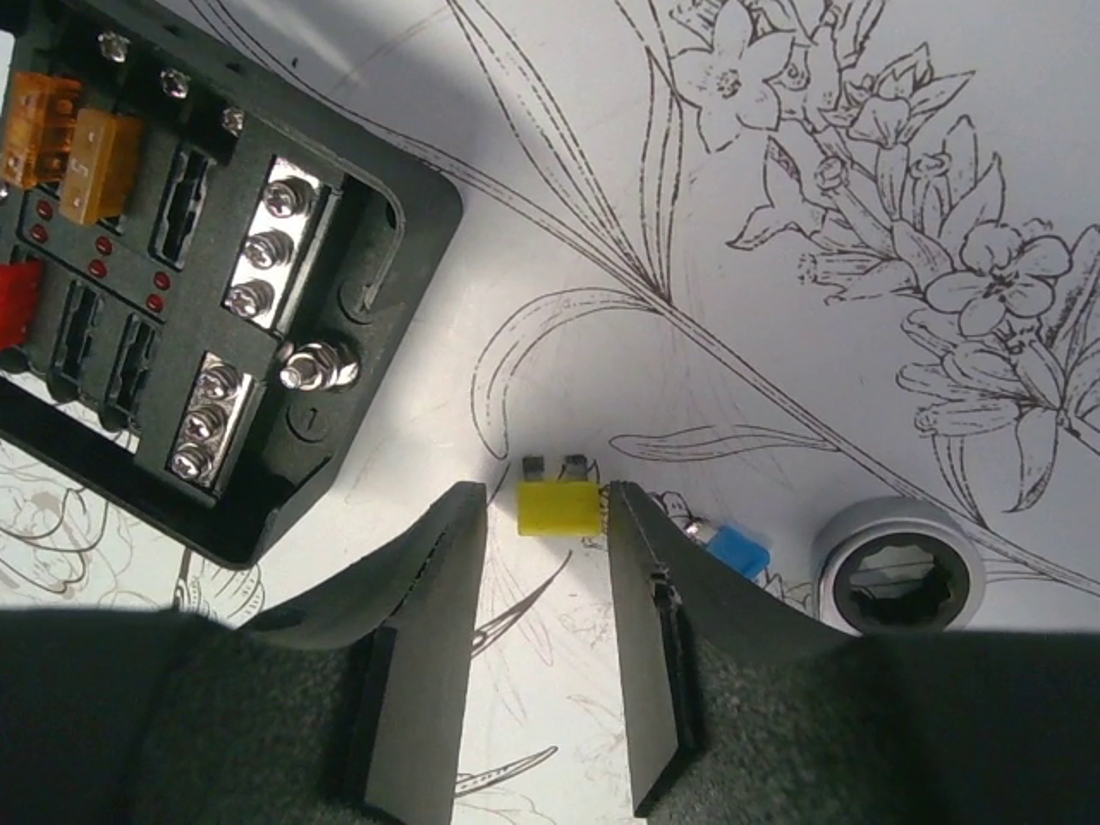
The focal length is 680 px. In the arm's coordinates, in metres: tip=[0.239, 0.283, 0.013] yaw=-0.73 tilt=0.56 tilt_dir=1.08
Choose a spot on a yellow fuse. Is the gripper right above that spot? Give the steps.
Yellow fuse: pixel (100, 172)
Spot straight below the gripper: (530, 496)
Gap right in the picture ≈ -0.066 m
Gap up in the picture ≈ 0.067 m
Picture right, in the arm's axes = (cos(yaw), sin(yaw)) = (cos(-0.73), sin(-0.73)) = (0.745, -0.667)
Picture up, in the arm's axes = (-sin(yaw), cos(yaw)) = (0.667, 0.745)
Move = gap right · picture right + gap up · picture up = -0.066 · (0.745, -0.667) + 0.067 · (0.667, 0.745) = (-0.004, 0.094) m
Goal = tip + move = (0.239, 0.283) + (-0.004, 0.094) = (0.235, 0.377) m
Length of the move = √((-0.004)² + 0.094²) = 0.094 m
Lined up (within 0.02 m)? 0.094 ≥ 0.02, so no
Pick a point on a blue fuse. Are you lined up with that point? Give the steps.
Blue fuse: pixel (743, 554)
Spot straight below the gripper: (530, 496)
Gap right in the picture ≈ 0.047 m
Gap up in the picture ≈ -0.013 m
Picture right, in the arm's axes = (cos(yaw), sin(yaw)) = (cos(-0.73), sin(-0.73)) = (0.745, -0.667)
Picture up, in the arm's axes = (-sin(yaw), cos(yaw)) = (0.667, 0.745)
Move = gap right · picture right + gap up · picture up = 0.047 · (0.745, -0.667) + (-0.013) · (0.667, 0.745) = (0.026, -0.041) m
Goal = tip + move = (0.239, 0.283) + (0.026, -0.041) = (0.265, 0.242) m
Length of the move = √(0.026² + (-0.041)²) = 0.049 m
Lined up (within 0.02 m)? 0.049 ≥ 0.02, so no
